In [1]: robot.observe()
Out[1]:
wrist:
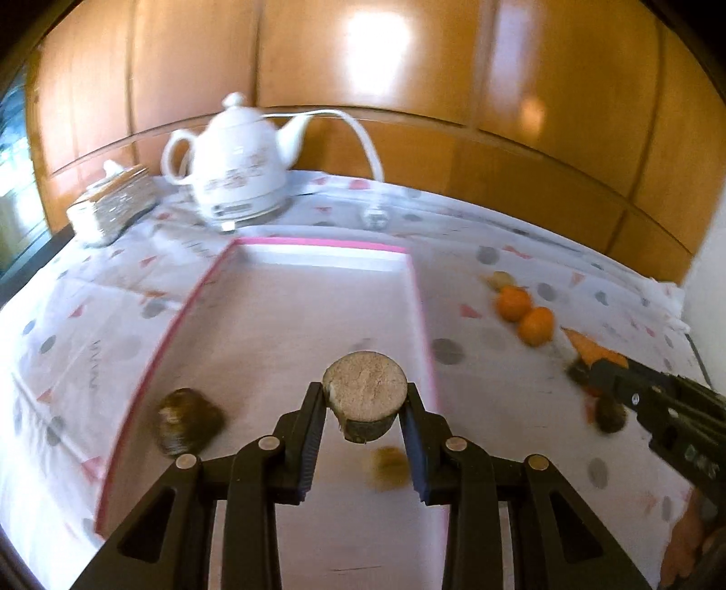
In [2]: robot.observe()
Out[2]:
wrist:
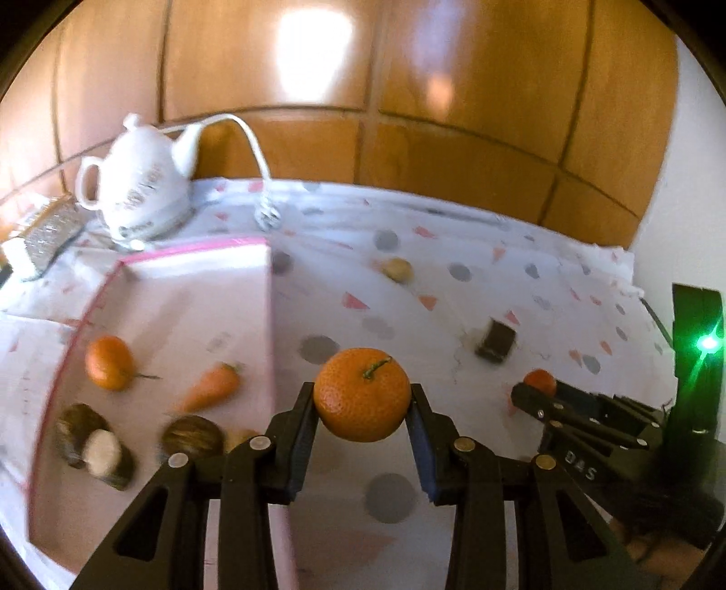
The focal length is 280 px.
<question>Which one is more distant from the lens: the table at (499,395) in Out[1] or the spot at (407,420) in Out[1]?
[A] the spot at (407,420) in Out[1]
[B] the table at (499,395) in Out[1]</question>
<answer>B</answer>
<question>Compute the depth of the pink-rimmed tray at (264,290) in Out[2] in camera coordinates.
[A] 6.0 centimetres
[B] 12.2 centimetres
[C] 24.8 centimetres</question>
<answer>C</answer>
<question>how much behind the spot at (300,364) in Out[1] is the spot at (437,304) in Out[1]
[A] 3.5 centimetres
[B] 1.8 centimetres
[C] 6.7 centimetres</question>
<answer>C</answer>
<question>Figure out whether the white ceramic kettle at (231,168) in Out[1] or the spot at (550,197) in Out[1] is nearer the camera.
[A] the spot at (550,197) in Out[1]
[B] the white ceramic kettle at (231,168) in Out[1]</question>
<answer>B</answer>
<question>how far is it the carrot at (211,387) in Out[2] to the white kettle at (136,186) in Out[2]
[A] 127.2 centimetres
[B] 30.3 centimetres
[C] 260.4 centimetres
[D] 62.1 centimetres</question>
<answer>B</answer>
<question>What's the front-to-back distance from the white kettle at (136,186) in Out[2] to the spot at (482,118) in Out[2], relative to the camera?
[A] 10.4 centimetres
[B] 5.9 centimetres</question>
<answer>A</answer>
